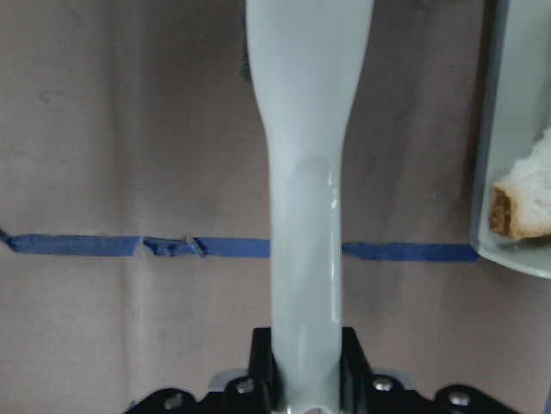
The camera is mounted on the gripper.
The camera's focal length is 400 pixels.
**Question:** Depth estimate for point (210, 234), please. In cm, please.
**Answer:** 19.4 centimetres.

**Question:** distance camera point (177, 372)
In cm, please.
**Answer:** 21.4 centimetres.

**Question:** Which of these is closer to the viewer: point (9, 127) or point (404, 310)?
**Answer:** Point (9, 127).

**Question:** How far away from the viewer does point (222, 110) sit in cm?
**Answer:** 17.8 centimetres.

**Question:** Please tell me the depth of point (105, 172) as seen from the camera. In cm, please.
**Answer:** 18.4 centimetres.

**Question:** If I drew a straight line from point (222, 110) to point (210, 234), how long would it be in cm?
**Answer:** 5.9 centimetres.

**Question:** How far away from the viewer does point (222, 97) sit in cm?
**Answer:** 17.7 centimetres.

